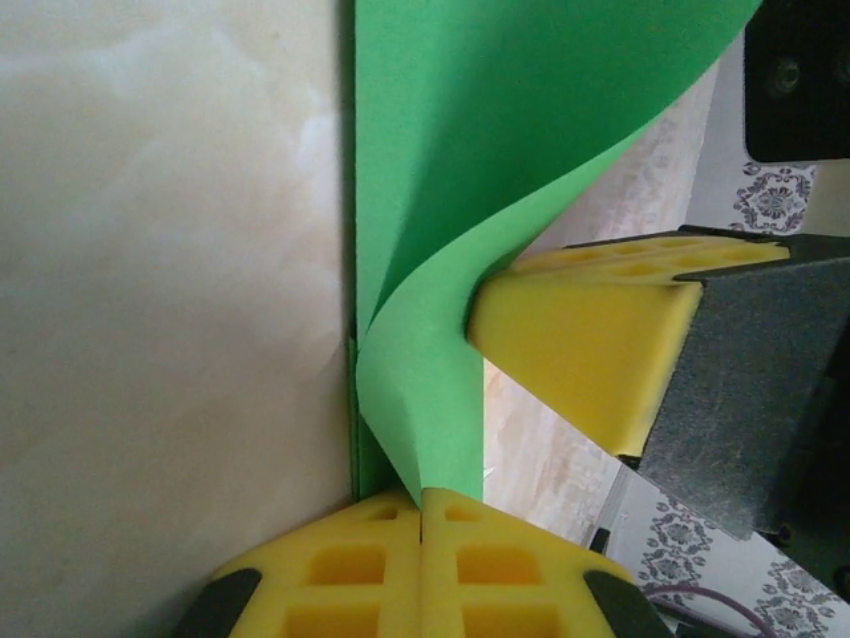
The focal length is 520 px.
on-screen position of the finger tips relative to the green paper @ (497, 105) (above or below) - Below.
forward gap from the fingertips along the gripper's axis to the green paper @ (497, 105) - 2 cm.
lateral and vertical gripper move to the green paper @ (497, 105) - 1 cm right and 7 cm up.
